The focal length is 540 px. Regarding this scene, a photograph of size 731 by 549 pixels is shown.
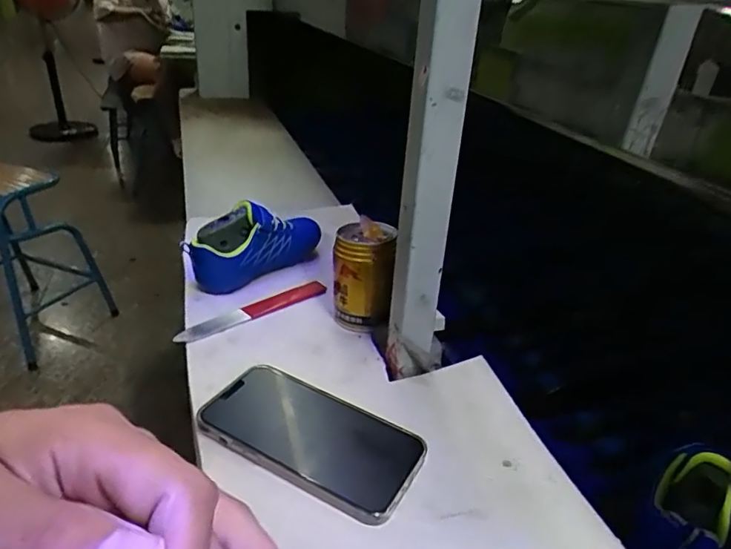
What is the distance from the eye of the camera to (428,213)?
16.19 inches

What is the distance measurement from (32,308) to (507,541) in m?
1.874

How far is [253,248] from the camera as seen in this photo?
585 millimetres

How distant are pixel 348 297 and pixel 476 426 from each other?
0.545 feet

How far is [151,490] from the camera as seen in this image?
163 millimetres

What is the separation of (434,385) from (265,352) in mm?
151

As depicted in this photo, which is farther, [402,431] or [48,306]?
[48,306]

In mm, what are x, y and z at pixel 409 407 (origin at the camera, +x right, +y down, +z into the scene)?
(36, 108, 442)

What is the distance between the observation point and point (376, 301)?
52.0 centimetres

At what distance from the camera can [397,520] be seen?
0.357m

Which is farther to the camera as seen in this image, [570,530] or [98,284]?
[98,284]

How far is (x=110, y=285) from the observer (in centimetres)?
184.3

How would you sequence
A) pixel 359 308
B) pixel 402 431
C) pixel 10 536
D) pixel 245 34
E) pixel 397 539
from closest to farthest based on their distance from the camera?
pixel 10 536 < pixel 397 539 < pixel 402 431 < pixel 359 308 < pixel 245 34

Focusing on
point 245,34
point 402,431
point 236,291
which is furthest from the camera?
point 245,34

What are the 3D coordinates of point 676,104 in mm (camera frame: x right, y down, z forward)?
(591, -322, 1034)

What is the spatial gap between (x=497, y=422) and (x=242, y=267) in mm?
305

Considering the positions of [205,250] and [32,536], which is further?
[205,250]

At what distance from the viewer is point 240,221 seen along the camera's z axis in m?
0.573

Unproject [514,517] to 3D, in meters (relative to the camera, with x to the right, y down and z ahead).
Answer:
(0.099, 0.161, 0.362)

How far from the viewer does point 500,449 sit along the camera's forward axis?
407 mm

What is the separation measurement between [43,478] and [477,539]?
269 mm

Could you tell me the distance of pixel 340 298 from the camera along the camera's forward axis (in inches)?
20.47

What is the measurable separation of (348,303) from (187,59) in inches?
85.91
